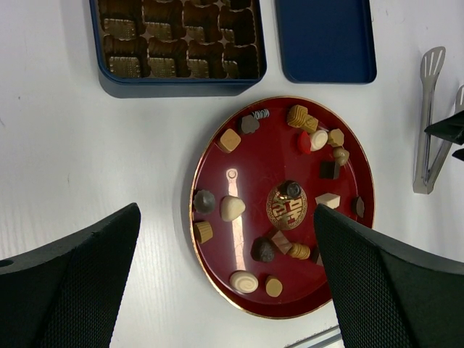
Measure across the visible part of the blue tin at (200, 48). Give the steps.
Real span: about 18.5 cm
Edge pixels: (96, 48), (264, 48)
Span in the image = 264 - 96 = 168 px
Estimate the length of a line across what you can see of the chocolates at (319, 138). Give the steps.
Real span: about 2.9 cm
Edge pixels: (319, 130), (319, 149)
Span in the image = 149 - 130 = 19 px
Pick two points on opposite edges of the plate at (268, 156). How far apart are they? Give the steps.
Real span: about 29.5 cm
Edge pixels: (226, 297), (331, 112)
Span in the image = sqrt((331 - 226)^2 + (297 - 112)^2) = 213 px
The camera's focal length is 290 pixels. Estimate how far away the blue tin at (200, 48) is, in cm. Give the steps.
Distance = focal length * real span / span in the image = 290 * 18.5 / 168 = 31.9 cm
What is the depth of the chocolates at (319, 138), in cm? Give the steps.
Distance = focal length * real span / span in the image = 290 * 2.9 / 19 = 44.3 cm
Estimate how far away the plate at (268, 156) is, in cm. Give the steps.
Distance = focal length * real span / span in the image = 290 * 29.5 / 213 = 40.2 cm
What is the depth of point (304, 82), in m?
0.42
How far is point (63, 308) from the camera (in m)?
0.08
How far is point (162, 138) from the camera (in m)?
0.34
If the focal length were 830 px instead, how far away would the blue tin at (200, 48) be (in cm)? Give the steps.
Distance = focal length * real span / span in the image = 830 * 18.5 / 168 = 91.4 cm
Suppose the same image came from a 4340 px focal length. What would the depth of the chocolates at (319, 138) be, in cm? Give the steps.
Distance = focal length * real span / span in the image = 4340 * 2.9 / 19 = 662.4 cm
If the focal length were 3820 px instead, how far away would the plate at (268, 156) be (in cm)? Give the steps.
Distance = focal length * real span / span in the image = 3820 * 29.5 / 213 = 529.1 cm
